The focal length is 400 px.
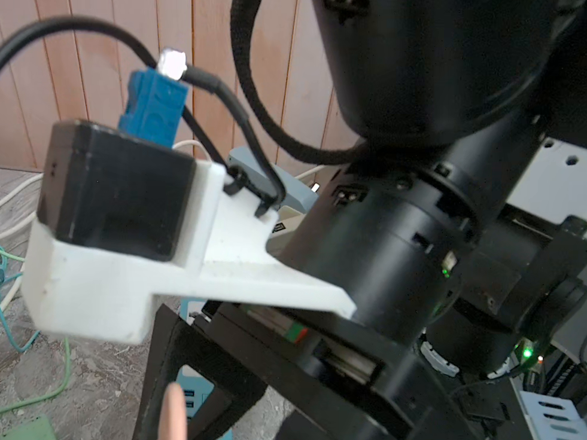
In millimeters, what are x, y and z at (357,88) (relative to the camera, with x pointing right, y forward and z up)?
(16, 127, 34)

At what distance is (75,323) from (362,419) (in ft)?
0.249

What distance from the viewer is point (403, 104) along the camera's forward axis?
0.127m

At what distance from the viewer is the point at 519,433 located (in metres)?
0.361

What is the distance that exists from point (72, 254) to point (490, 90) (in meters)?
0.110

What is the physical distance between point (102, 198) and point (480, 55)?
0.094 m

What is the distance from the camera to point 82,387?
1.027 feet

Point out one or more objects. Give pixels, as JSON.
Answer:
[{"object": "peach braided cable", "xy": [174, 428]}]

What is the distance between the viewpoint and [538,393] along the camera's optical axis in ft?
1.371

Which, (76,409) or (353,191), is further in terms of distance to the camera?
(76,409)

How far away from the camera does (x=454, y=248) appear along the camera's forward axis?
0.486 feet

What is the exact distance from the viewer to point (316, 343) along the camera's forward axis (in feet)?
0.408

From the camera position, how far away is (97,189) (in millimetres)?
70

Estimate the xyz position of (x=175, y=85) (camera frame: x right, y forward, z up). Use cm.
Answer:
(-2.9, 9.6, 3.0)

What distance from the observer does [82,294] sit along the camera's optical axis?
0.070m

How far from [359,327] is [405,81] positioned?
62 millimetres

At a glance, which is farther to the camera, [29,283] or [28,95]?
[28,95]

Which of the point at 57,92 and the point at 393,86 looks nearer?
the point at 393,86
